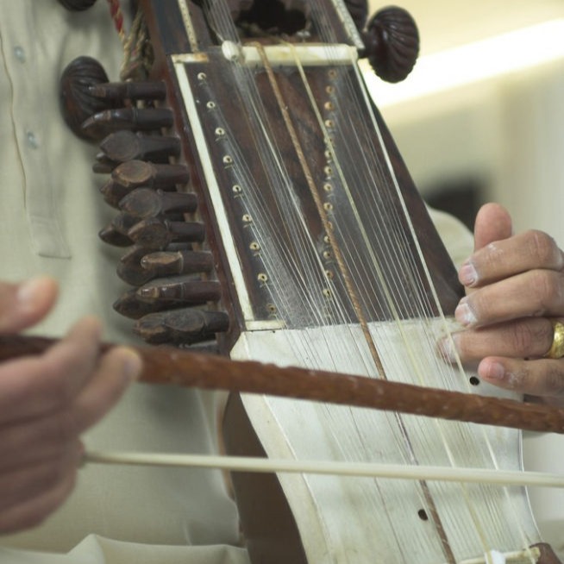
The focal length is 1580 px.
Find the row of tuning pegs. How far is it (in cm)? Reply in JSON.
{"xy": [153, 218], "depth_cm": 87.8}
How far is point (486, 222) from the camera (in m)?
0.888
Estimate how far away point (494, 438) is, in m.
0.834
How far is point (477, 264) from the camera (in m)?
0.869
